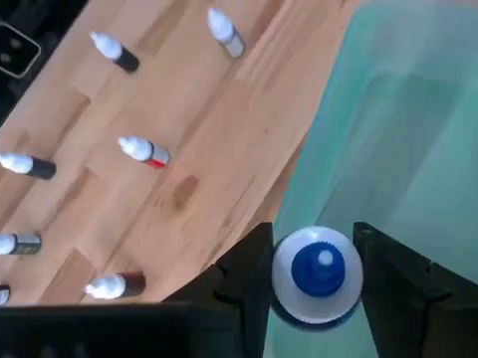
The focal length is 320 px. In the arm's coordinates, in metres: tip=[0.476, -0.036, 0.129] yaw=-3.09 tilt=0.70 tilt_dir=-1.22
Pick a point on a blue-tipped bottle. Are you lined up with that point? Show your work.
Blue-tipped bottle: at (316, 268)
Going straight down, the gripper lands at: (316, 235)
Gap right in the picture ≈ 0.003 m
Gap up in the picture ≈ -0.011 m
Picture right, in the arm's axes = (cos(yaw), sin(yaw)) = (cos(-3.09), sin(-3.09)) = (-0.999, -0.052)
Picture up, in the arm's axes = (-sin(yaw), cos(yaw)) = (0.052, -0.999)
Move = gap right × picture right + gap up × picture up = 0.003 × (-0.999, -0.052) + (-0.011) × (0.052, -0.999) = (-0.004, 0.011) m
Target = tip + move = (0.476, -0.036) + (-0.004, 0.011) = (0.472, -0.025) m
Distance to move = √((-0.004)² + 0.011²) = 0.012 m
Lined up (within 0.02 m)? 0.012 < 0.02, so yes
